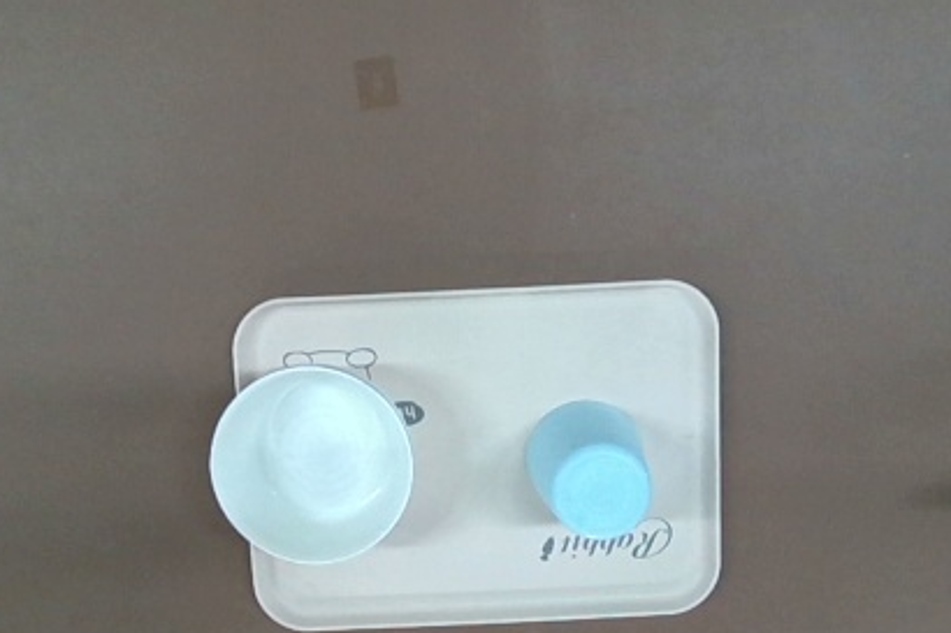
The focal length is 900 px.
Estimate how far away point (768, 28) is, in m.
0.54
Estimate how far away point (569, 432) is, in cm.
53.1
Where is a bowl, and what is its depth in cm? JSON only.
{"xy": [311, 467], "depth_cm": 56.9}
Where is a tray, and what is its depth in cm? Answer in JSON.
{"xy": [474, 328], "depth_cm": 57.0}
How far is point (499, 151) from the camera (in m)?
0.55
